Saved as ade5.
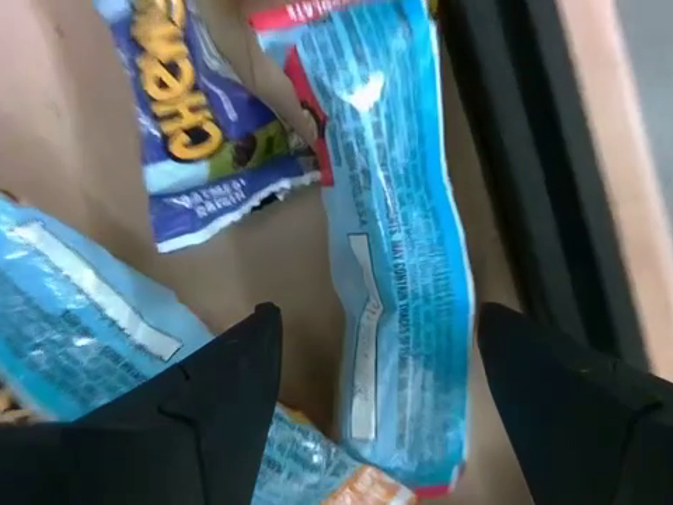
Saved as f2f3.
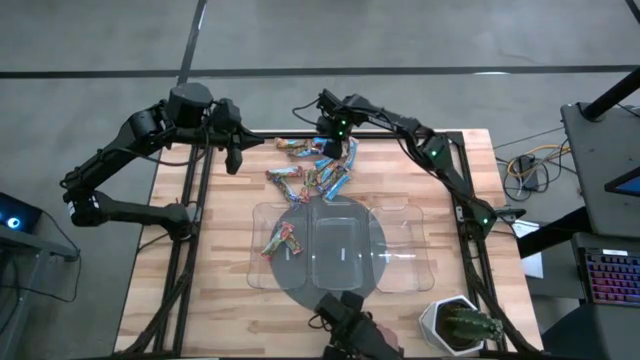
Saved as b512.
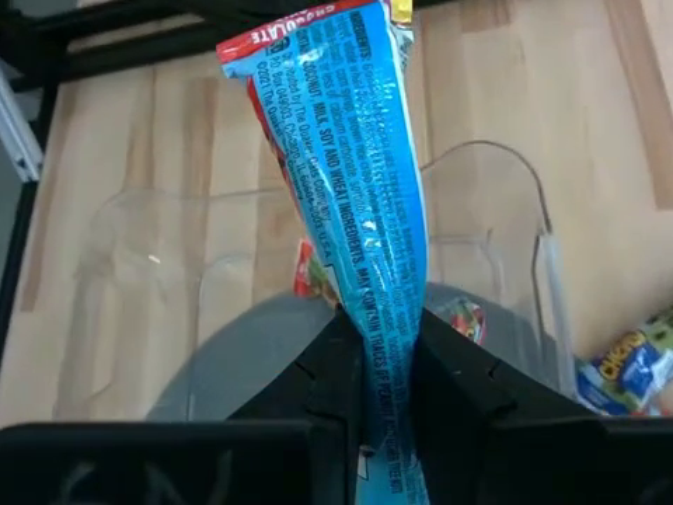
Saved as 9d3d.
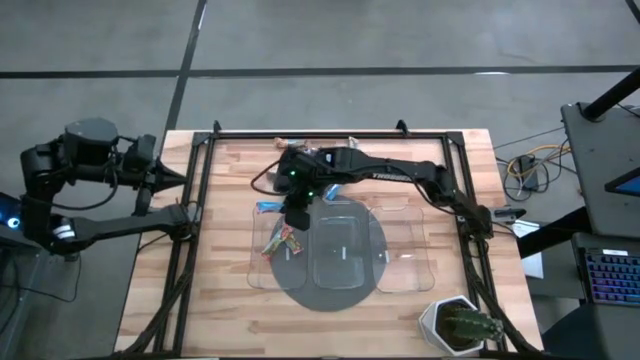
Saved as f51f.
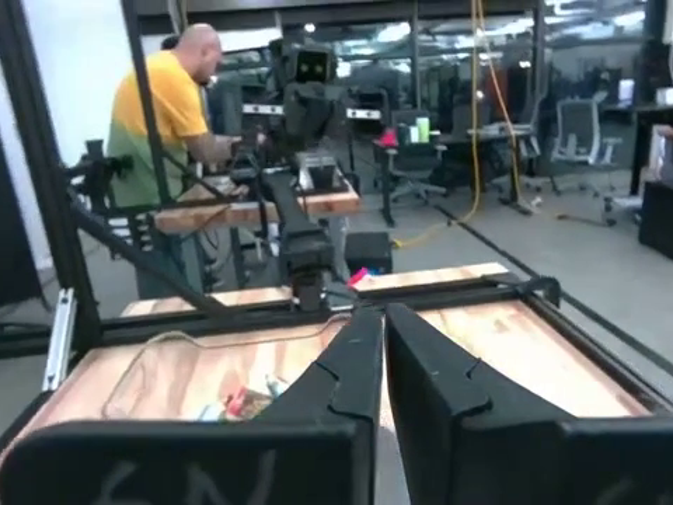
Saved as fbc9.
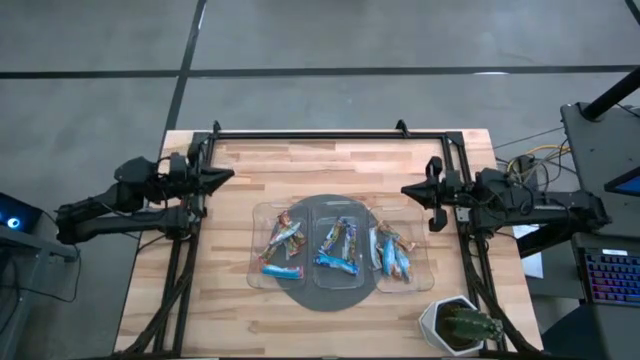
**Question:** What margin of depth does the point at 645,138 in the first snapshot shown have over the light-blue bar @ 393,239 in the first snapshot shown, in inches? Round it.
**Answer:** About 1 in

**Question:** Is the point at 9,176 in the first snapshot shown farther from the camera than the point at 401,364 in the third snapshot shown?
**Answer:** Yes

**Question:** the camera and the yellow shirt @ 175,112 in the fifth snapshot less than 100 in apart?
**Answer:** Yes

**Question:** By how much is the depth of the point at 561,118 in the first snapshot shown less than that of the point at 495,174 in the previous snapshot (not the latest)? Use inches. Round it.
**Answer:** 201 in

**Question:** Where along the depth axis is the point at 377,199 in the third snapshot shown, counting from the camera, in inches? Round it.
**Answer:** About 3 in

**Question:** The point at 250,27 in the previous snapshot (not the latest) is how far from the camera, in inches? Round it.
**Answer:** About 195 in

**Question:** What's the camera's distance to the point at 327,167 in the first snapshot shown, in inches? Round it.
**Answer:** About 4 in

